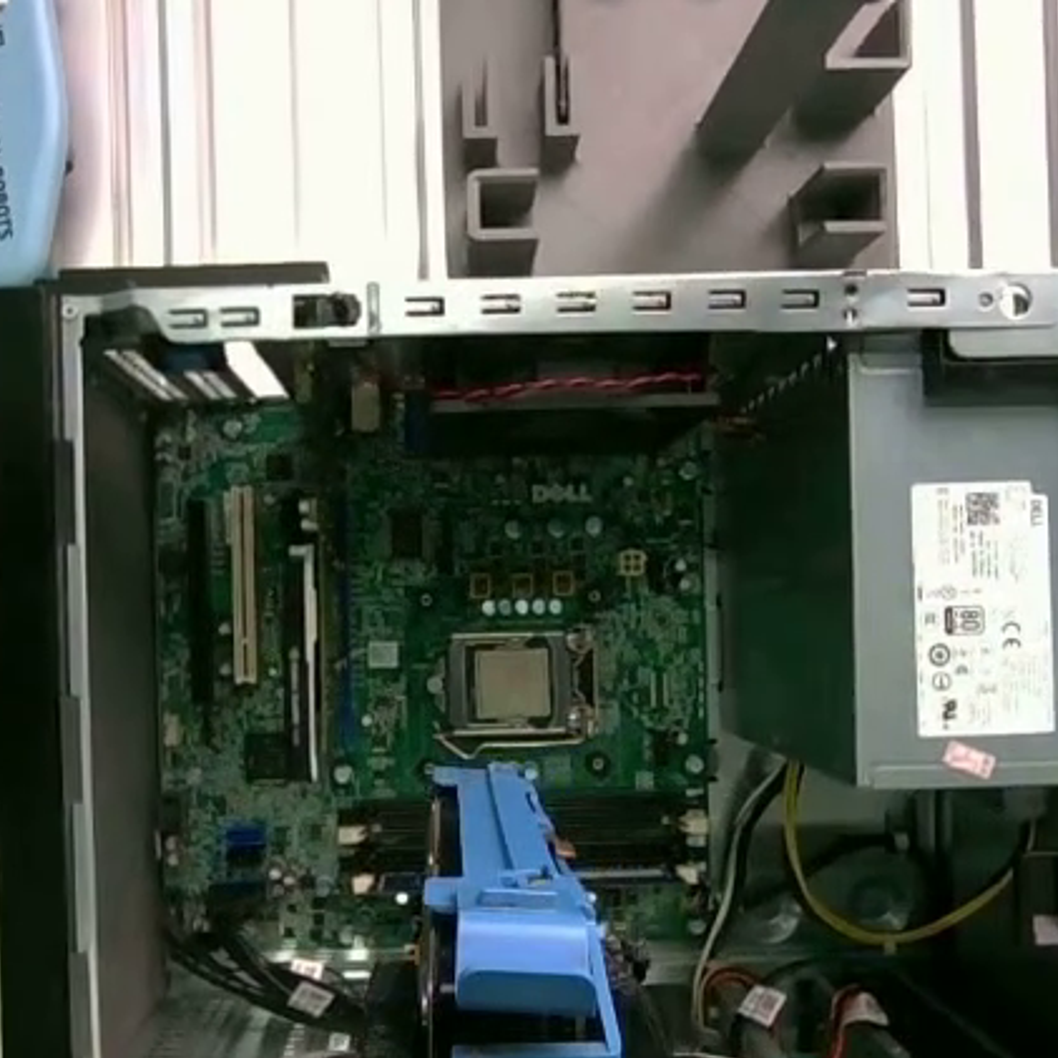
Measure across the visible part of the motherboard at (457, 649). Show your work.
Actual size ~ 24.2 cm
Opposite edges: (162, 654), (708, 645)
Size in pixels = sqrt((708 - 162)**2 + (654 - 645)**2) = 546 px
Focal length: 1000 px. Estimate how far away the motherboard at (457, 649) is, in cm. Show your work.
Distance from the camera = focal length * actual size / size in pixels = 1000 * 24.2 / 546 = 44.3 cm
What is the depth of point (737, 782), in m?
0.453
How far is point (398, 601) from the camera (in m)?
0.442
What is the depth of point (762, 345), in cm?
31.9
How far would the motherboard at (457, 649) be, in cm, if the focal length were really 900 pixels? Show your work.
Distance from the camera = focal length * actual size / size in pixels = 900 * 24.2 / 546 = 39.9 cm
